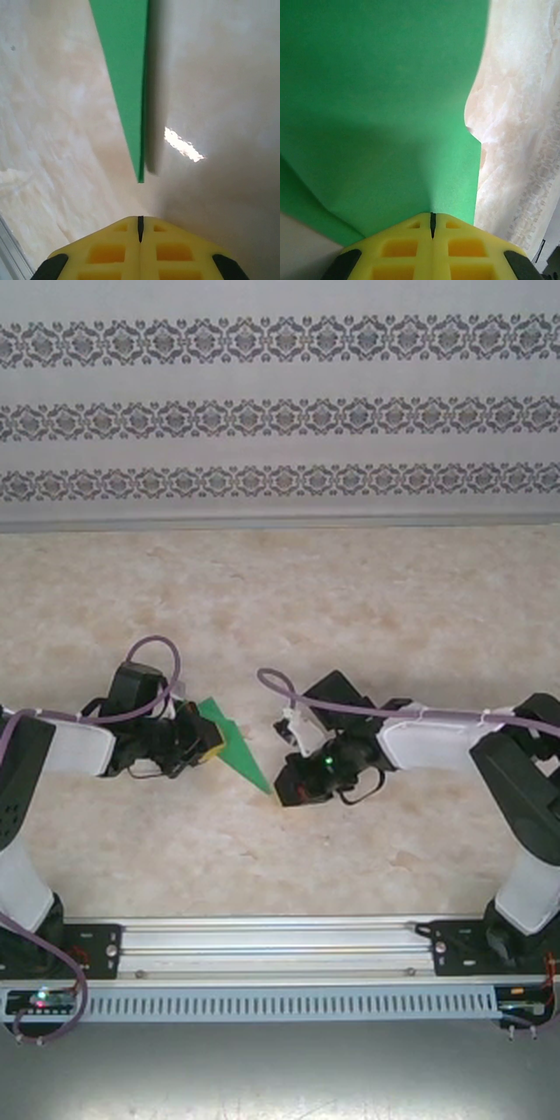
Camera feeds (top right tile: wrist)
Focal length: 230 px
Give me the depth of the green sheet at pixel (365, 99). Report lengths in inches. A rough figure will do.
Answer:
Depth: 2 inches.
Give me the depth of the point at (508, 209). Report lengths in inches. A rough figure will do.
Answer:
Depth: 8 inches.
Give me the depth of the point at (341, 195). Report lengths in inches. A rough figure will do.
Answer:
Depth: 2 inches.
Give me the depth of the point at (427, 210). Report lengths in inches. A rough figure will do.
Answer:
Depth: 4 inches.
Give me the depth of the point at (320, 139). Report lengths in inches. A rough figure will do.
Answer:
Depth: 2 inches.
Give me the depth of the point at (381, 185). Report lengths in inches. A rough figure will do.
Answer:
Depth: 3 inches.
